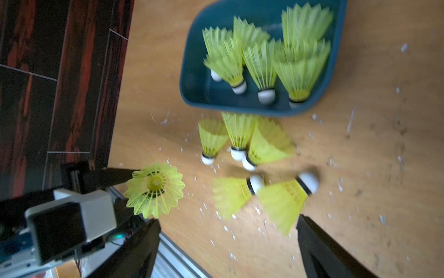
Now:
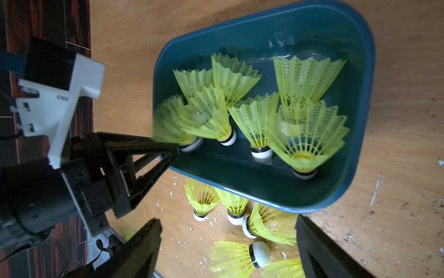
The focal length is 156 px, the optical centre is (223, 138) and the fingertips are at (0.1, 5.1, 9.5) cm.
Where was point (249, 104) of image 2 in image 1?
[260, 44]
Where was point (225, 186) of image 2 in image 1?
[232, 107]
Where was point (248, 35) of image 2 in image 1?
[263, 2]
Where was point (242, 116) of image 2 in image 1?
[253, 55]
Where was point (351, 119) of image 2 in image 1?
[331, 39]
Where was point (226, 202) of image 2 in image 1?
[231, 133]
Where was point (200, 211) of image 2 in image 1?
[209, 148]
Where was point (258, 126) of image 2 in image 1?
[266, 65]
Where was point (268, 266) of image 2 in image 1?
[263, 191]
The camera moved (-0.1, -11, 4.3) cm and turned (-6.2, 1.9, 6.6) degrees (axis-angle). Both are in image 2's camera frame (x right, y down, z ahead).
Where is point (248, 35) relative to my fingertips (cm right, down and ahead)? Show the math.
Same point in image 1: (263, 2)
Lens distortion: small, but non-square pixels can throw off triangulation
Estimated depth ≈ 16.7 cm
Right of the camera ≈ 2.7 cm
Down from the camera ≈ -10.2 cm
From the fingertips = (right, down, depth) - fingertips = (2.7, -10.2, 16.7) - (0.1, 5.1, 9.5) = (2.6, -15.3, 7.2) cm
Would closing now pinch that exact spot? no
